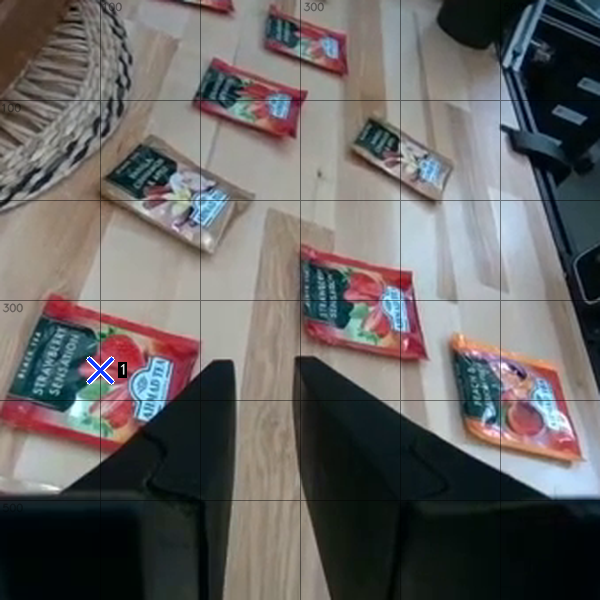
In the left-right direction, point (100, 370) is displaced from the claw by 6.3 centimeters left.
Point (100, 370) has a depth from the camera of 25.8 centimeters.
